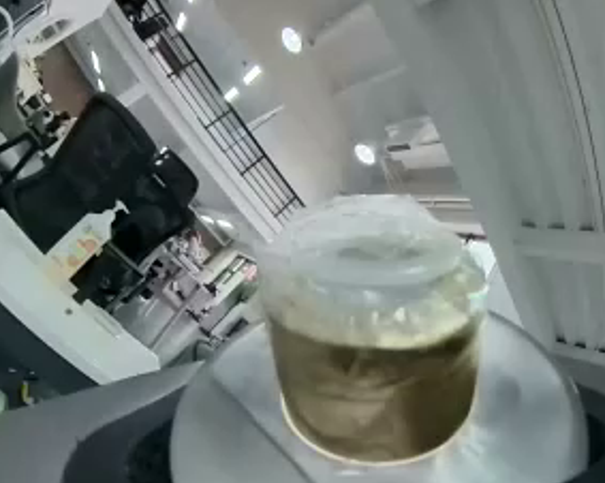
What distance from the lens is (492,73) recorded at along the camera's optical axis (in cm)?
142.0

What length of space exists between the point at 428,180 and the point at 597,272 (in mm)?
4319

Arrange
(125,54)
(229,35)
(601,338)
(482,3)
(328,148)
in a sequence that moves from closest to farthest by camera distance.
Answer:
(482,3)
(601,338)
(125,54)
(229,35)
(328,148)

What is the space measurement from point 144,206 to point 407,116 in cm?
529.8

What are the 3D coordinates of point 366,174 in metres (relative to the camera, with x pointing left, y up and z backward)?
(-1.483, 1.586, -7.406)

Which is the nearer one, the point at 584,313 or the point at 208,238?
the point at 584,313

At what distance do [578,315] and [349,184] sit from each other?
19.607 feet

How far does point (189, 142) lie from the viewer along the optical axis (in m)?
6.012

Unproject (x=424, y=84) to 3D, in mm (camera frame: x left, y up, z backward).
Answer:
(-654, 876, -1570)

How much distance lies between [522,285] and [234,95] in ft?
20.697

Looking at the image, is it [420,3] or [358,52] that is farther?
[358,52]

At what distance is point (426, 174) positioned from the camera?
18.944 feet

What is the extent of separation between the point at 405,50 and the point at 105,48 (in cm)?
635.2

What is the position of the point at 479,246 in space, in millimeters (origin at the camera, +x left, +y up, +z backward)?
(-2905, -149, -4836)

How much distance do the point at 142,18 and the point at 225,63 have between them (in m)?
1.963

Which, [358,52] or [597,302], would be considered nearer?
[597,302]

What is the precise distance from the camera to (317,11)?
5419mm

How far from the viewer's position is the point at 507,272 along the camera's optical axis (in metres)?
2.260

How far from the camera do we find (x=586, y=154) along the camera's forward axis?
1307 mm

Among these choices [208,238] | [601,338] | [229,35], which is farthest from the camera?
[208,238]

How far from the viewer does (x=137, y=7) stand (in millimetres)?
5417

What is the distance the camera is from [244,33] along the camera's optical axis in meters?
5.754

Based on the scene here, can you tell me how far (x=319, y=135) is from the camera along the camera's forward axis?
710.8 cm
